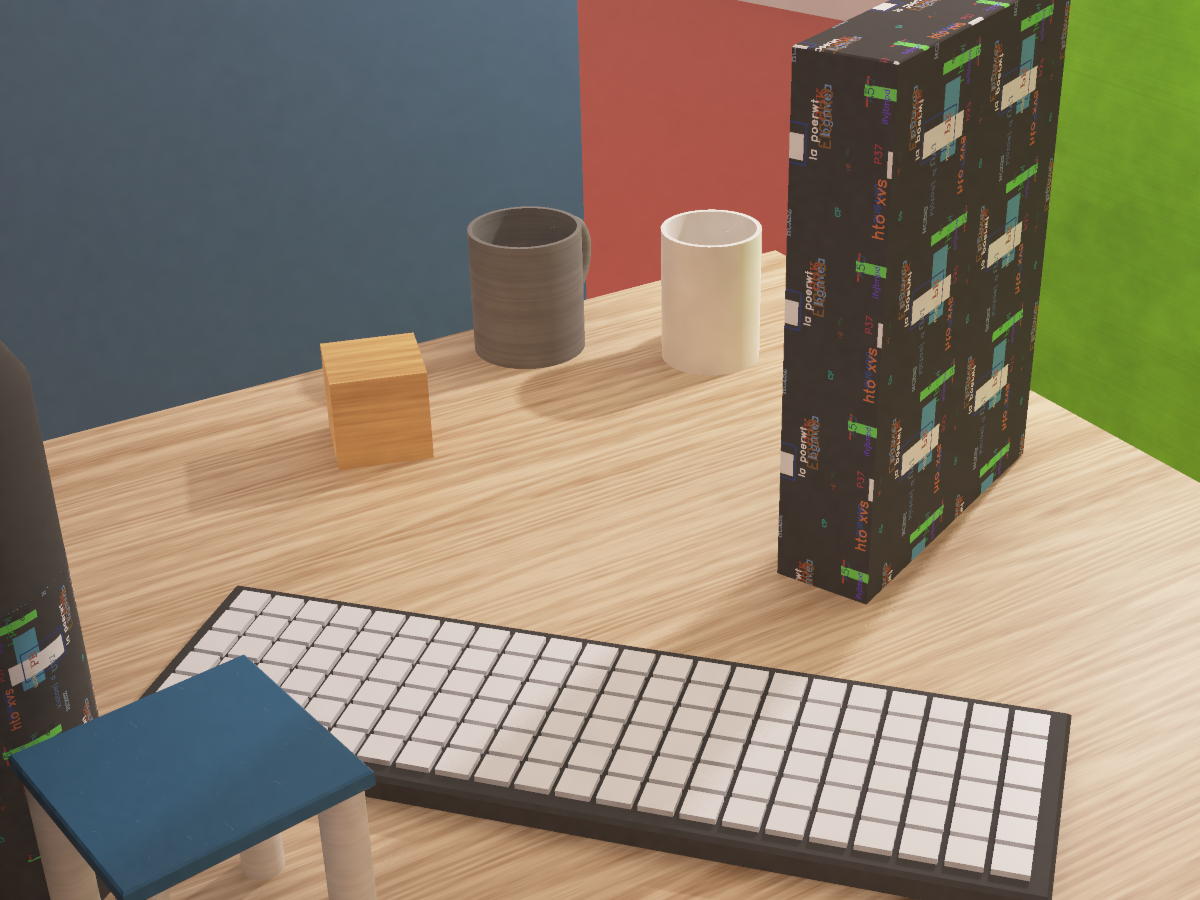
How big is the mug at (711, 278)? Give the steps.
Real size ≈ 11.2 cm
Endpoints: (711, 210), (711, 374)
Size in pixels = 374 - 210 = 164 px
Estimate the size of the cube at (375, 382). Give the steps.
Real size ≈ 7.9 cm
Endpoints: (370, 338), (385, 463)
Size in pixels = √((385 - 370)² + (463 - 338)²) = 126 px
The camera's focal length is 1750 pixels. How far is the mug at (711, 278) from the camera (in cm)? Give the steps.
Distance from the camera = focal length × real size / size in pixels = 1750 × 11.2 / 164 = 119.5 cm
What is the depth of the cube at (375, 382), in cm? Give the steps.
Distance from the camera = focal length × real size / size in pixels = 1750 × 7.9 / 126 = 109.7 cm
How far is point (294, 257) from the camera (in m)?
1.509
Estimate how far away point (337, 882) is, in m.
0.674
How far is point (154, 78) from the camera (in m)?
1.382
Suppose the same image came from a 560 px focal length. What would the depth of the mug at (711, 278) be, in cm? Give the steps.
Distance from the camera = focal length × real size / size in pixels = 560 × 11.2 / 164 = 38.2 cm
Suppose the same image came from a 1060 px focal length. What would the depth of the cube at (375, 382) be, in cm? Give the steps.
Distance from the camera = focal length × real size / size in pixels = 1060 × 7.9 / 126 = 66.5 cm
